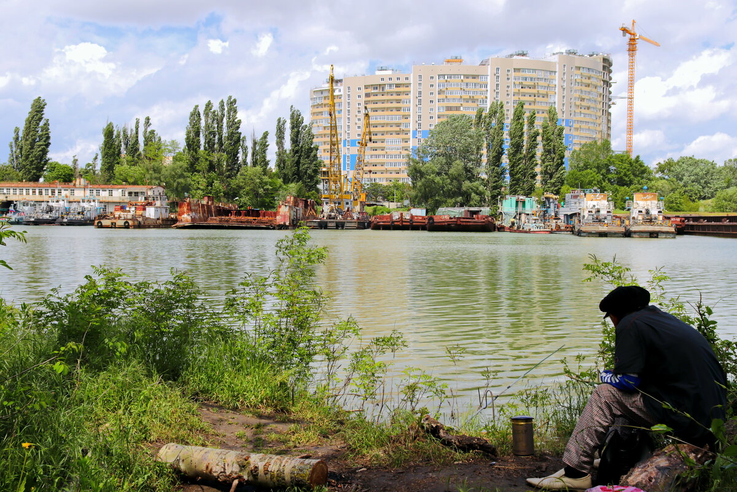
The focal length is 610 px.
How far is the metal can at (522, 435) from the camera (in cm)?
482.0
